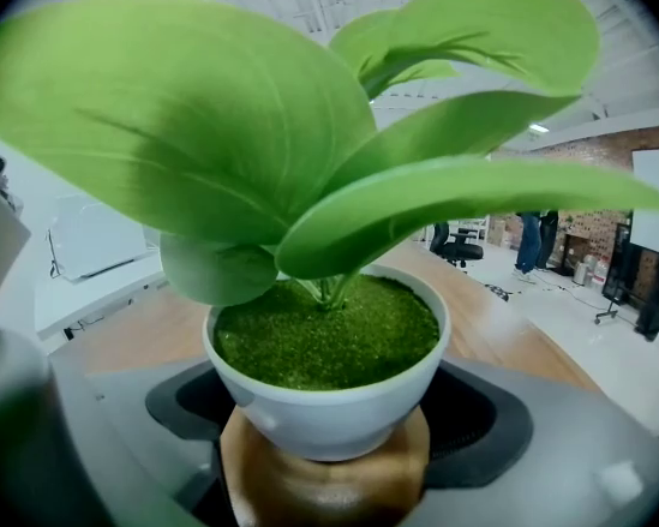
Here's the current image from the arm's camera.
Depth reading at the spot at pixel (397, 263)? 39.7 cm
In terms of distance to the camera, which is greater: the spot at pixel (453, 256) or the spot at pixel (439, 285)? The spot at pixel (453, 256)
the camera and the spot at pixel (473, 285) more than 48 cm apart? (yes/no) No
